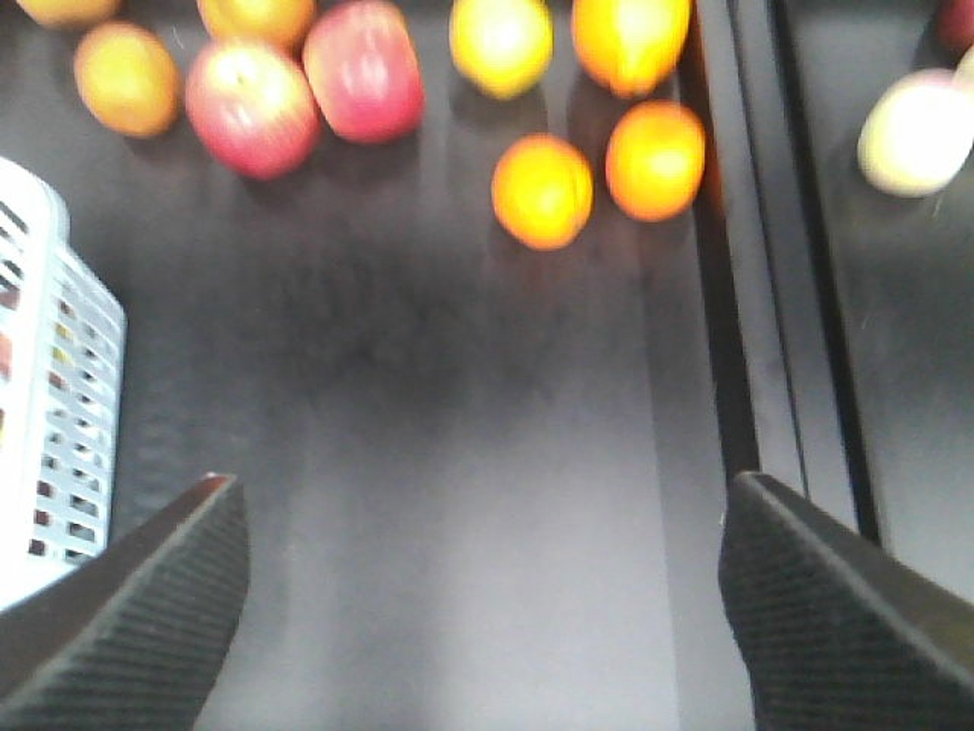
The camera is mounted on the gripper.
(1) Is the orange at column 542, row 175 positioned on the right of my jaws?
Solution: yes
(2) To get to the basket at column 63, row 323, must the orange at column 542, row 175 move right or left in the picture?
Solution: left
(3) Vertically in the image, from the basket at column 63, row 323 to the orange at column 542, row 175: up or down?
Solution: up
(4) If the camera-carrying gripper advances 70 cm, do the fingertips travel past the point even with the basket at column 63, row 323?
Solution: yes
